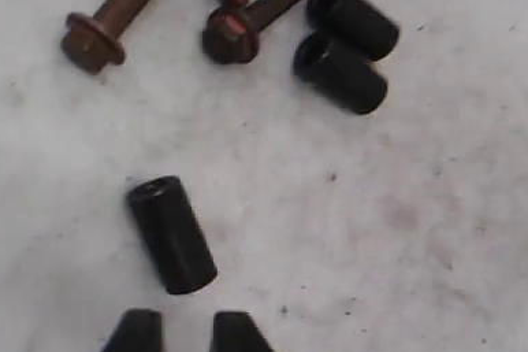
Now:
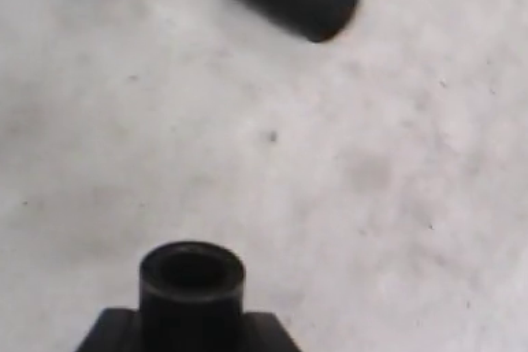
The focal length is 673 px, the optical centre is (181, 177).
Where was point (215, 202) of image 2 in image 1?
[293, 216]
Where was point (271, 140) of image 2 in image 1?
[331, 179]
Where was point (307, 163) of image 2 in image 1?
[355, 200]
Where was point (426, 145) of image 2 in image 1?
[441, 203]
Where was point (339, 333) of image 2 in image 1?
[384, 338]
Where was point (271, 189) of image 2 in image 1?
[331, 215]
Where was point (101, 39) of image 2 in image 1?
[227, 98]
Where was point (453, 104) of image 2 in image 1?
[460, 176]
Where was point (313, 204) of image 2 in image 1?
[361, 232]
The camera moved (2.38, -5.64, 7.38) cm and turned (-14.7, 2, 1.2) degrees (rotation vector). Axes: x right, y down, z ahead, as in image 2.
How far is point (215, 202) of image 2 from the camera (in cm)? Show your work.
In image 1: (293, 216)
Lens distortion: small
Without the rotation = (293, 216) rotated by (14.7, -2, -1.2) degrees = (270, 40)
Parallax in y = 40 − 202 = -162 px
Pixels from centre = 40 − 177 = -137 px
Depth = (focal length × move down − pixels from centre × move ahead) ÷ parallax = (673 × (-5.64) − (-137) × 7.38) ÷ (-162) = (-3795.72 − (-1011.06)) ÷ (-162) = -2784.66 ÷ (-162) = 17.2 cm
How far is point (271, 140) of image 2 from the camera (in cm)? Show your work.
In image 1: (331, 179)
Lens distortion: small
Without the rotation = (331, 179) rotated by (14.7, -2, -1.2) degrees = (309, 0)
Parallax in y = 0 − 140 = -140 px
Pixels from centre = 0 − 177 = -177 px
Depth = (focal length × move down − pixels from centre × move ahead) ÷ parallax = (673 × (-5.64) − (-177) × 7.38) ÷ (-140) = (-3795.72 − (-1306.26)) ÷ (-140) = -2489.46 ÷ (-140) = 17.8 cm
